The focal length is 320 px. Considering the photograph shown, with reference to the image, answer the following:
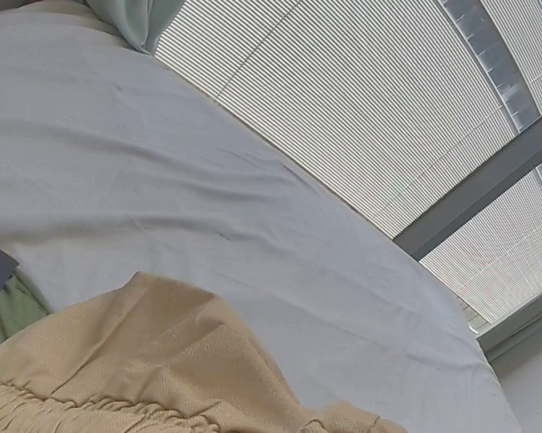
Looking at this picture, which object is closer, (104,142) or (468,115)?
(104,142)

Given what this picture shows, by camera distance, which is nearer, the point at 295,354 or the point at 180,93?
the point at 295,354

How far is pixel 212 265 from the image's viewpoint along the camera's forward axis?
1.562ft

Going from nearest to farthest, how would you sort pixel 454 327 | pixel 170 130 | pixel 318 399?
pixel 318 399 < pixel 170 130 < pixel 454 327

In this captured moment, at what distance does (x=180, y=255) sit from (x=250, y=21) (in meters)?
0.85

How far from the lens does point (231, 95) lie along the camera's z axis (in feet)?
3.70

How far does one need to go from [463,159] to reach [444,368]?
95.2 cm

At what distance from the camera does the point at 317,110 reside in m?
1.16

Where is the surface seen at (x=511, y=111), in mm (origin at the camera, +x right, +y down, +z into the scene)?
(970, -520, 1130)

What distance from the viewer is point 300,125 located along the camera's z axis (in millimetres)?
1191

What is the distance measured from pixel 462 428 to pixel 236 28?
1.29m

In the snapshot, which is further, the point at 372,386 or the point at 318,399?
the point at 372,386

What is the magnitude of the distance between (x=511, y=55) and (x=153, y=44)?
1.25 meters

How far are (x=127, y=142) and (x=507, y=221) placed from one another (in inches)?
60.67

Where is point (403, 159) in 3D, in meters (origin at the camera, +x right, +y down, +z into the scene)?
(0.521, -0.255, 1.263)

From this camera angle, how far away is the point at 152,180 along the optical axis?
1.747 feet

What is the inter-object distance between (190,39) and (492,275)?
175.0cm

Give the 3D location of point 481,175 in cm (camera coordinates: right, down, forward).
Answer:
(90.8, -23.0, 125.3)

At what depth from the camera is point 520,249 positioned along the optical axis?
4.473 ft

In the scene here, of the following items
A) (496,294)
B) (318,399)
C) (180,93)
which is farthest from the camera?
(496,294)

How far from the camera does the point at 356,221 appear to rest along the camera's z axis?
1.14m

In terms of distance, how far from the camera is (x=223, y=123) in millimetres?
946

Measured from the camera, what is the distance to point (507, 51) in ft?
3.29
